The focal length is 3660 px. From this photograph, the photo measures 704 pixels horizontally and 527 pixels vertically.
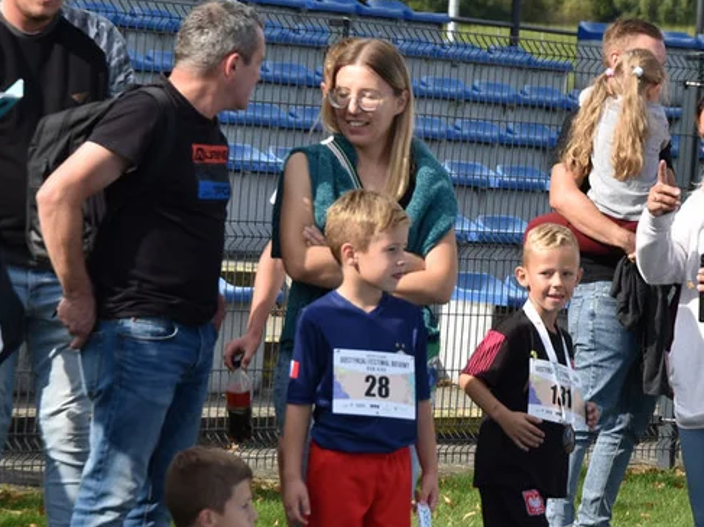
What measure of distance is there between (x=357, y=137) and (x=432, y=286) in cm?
56

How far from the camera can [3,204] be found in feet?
39.0

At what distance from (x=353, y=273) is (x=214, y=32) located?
0.83 metres

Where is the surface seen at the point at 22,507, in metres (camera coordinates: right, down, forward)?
(-1.60, 1.19, 17.82)

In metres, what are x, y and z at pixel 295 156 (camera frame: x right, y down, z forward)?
(-0.18, -0.34, 11.65)

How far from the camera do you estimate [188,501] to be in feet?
33.3

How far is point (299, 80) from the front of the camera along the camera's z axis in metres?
22.6

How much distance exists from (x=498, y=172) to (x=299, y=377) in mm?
13681

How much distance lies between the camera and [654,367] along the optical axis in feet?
43.6

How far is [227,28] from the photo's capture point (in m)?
10.9

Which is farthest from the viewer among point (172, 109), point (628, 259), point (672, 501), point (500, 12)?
point (500, 12)

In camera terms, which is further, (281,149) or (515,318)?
(281,149)

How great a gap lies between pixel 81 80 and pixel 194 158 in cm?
129

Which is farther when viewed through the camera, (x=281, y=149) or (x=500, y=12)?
(x=500, y=12)

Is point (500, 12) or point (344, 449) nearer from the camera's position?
point (344, 449)

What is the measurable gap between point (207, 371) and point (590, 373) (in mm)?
4468

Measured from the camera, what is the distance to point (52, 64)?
1203cm

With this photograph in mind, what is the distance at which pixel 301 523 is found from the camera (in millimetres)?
10795

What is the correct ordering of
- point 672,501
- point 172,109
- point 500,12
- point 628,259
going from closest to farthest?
1. point 172,109
2. point 628,259
3. point 672,501
4. point 500,12

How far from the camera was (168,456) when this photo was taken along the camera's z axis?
11529mm

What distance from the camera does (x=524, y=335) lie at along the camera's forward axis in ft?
40.9

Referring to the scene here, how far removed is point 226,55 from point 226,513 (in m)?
1.52

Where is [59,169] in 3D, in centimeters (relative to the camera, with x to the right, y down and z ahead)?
(-84, -27, 1056)
